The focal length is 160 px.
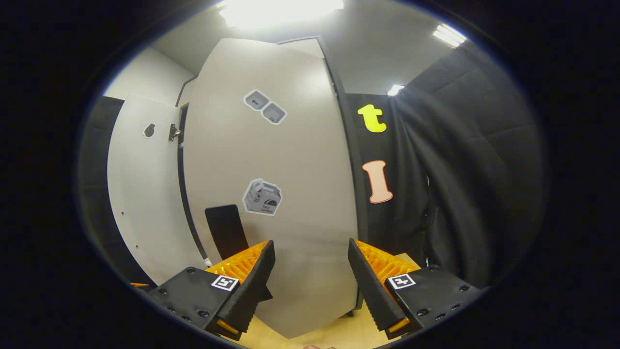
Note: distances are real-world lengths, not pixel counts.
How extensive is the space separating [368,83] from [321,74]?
4.120ft

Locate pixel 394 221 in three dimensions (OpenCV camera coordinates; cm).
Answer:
(57.0, 33.2, 90.1)

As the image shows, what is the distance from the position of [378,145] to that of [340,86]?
0.815 meters

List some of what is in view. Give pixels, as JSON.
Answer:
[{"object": "box-shaped sticker", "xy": [262, 197]}]

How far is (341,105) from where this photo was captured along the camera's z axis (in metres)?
0.254

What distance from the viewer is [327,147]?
252 mm

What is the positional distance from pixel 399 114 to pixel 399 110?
44mm

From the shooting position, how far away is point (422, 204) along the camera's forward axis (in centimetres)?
81.5

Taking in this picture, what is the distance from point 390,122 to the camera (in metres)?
1.006

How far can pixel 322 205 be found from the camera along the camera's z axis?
0.252m

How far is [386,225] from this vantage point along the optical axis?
893 millimetres

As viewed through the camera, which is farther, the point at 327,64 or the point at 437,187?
the point at 437,187

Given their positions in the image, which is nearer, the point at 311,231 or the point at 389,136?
the point at 311,231

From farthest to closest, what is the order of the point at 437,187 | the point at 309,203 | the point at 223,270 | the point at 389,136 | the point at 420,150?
the point at 389,136
the point at 420,150
the point at 437,187
the point at 309,203
the point at 223,270

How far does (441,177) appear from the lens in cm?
66.8

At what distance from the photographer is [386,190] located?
3.009 ft

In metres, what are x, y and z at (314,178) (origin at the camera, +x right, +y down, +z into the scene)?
(0.006, 0.000, 0.248)

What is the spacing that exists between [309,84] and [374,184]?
818 millimetres
